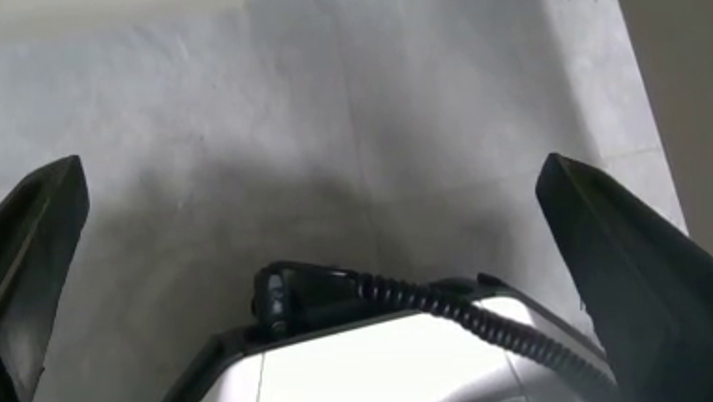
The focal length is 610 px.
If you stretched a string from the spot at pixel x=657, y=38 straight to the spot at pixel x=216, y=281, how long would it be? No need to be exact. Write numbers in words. Fifty-one centimetres.
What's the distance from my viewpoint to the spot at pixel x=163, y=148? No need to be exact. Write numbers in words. Sixty-two centimetres.
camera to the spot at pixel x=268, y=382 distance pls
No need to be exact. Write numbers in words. Forty-five centimetres.
